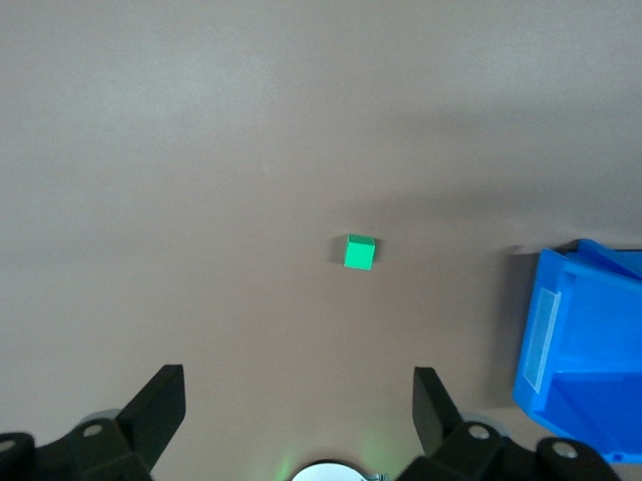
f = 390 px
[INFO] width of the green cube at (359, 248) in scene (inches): 1.4
